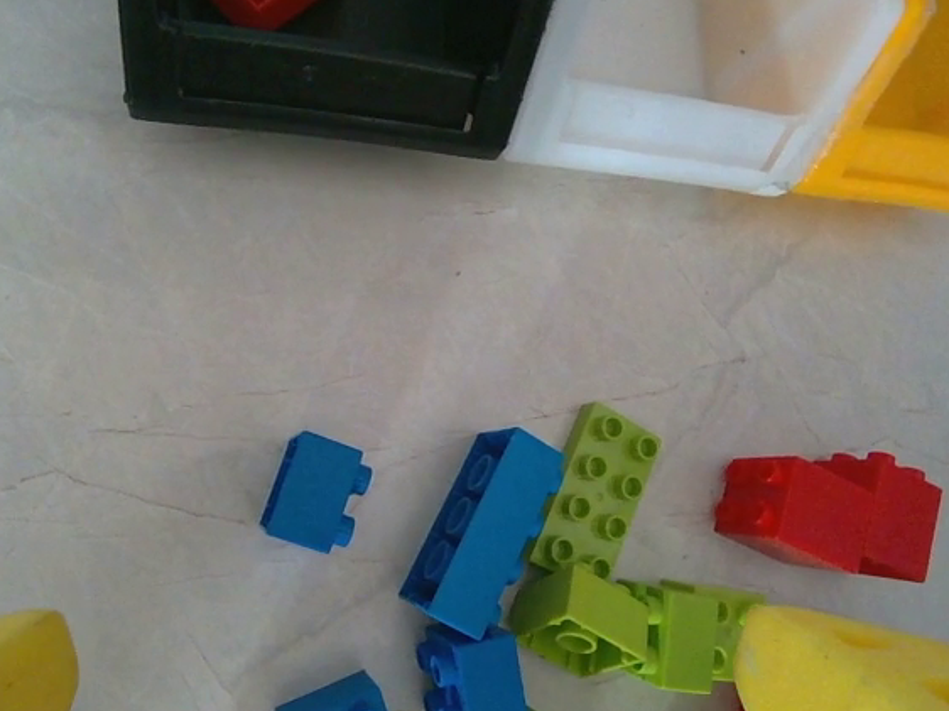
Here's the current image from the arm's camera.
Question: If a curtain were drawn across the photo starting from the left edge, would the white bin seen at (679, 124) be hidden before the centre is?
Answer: No.

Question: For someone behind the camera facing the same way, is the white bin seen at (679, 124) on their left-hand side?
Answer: No.

